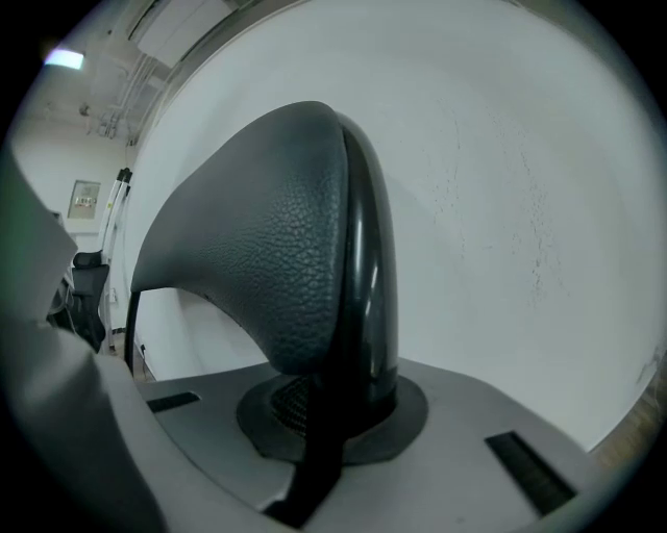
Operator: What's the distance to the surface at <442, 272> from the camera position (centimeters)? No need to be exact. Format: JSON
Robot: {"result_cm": 11}
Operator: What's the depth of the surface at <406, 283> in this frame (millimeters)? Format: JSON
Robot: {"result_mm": 121}
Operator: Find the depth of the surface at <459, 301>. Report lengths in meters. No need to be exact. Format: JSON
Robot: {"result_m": 0.11}
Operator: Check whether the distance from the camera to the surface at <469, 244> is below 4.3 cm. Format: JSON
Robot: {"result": false}
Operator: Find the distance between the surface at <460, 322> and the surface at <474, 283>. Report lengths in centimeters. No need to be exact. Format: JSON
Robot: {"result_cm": 3}
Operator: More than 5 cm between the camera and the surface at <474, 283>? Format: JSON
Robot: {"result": true}
